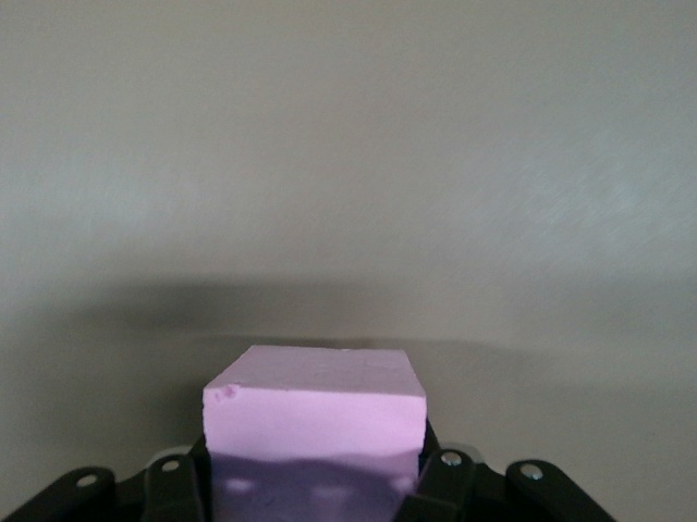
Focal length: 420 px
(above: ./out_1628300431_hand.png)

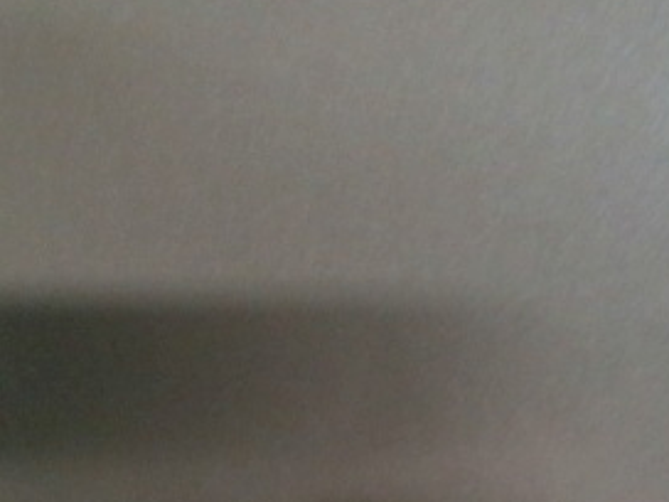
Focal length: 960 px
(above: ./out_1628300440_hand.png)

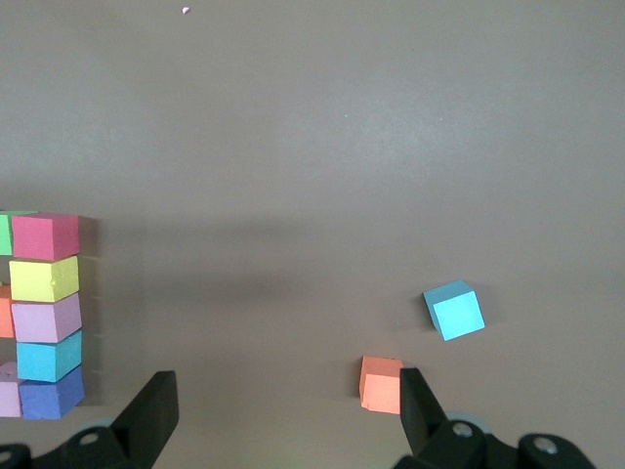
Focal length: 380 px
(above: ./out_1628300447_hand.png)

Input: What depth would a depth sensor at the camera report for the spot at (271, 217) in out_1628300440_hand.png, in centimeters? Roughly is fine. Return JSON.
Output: {"answer_cm": 18}
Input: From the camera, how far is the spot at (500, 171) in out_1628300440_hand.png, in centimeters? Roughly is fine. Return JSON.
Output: {"answer_cm": 17}
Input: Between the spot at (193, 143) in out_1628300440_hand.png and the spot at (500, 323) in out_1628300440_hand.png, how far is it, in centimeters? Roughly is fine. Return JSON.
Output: {"answer_cm": 6}
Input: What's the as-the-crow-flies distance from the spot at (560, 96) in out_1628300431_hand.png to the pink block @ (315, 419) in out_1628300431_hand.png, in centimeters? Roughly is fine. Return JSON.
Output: {"answer_cm": 21}
